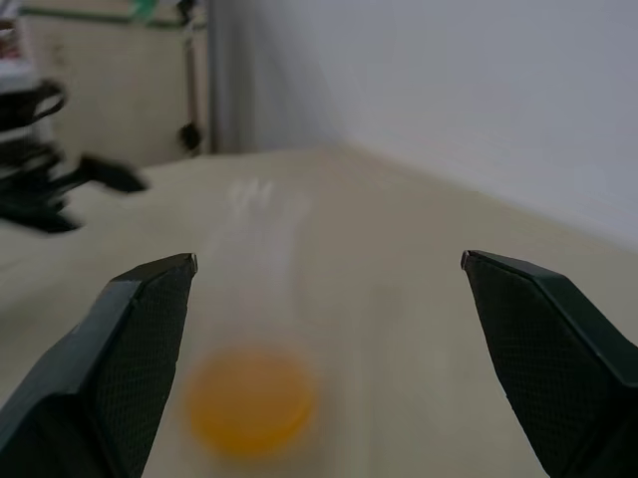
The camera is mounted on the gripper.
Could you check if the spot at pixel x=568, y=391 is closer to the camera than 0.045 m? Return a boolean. False
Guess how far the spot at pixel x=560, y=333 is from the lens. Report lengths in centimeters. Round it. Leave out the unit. 6
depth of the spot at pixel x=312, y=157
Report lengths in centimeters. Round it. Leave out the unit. 85
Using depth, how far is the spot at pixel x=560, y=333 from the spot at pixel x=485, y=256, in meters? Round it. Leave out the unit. 0.03
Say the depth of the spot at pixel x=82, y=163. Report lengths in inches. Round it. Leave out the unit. 12
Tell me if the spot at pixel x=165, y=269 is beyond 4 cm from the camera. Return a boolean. True
